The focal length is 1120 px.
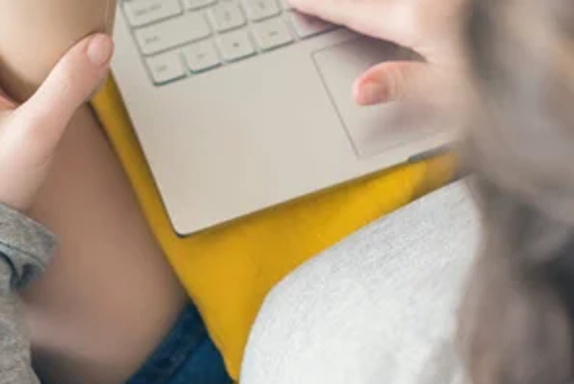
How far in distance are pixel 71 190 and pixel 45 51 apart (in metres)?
0.11

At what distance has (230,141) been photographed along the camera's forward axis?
664 millimetres

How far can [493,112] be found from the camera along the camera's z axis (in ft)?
1.07

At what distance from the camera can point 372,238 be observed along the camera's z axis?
544mm

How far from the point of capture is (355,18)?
68 cm

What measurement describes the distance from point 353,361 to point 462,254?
0.25 ft

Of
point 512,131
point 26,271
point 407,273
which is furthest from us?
point 26,271

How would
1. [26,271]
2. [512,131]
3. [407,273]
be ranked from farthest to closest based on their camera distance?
[26,271] > [407,273] > [512,131]

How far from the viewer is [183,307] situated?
0.68 meters

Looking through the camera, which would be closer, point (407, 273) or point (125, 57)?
point (407, 273)

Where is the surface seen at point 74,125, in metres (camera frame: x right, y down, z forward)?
(-0.13, -0.04, 0.67)

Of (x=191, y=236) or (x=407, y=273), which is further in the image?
(x=191, y=236)

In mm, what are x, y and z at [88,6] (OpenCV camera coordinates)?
(-94, -88, 528)

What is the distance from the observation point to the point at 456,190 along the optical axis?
21.5 inches

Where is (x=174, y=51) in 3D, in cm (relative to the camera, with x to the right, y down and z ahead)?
(-7, -9, 69)

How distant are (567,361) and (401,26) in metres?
0.35

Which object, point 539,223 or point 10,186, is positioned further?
point 10,186

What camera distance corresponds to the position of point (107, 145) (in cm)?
69

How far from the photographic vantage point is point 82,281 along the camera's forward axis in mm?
635

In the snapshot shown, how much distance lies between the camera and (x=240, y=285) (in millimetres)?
651

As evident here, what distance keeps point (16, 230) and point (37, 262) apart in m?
0.03

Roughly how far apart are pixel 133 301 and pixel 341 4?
0.22m

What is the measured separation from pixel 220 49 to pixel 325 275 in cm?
21
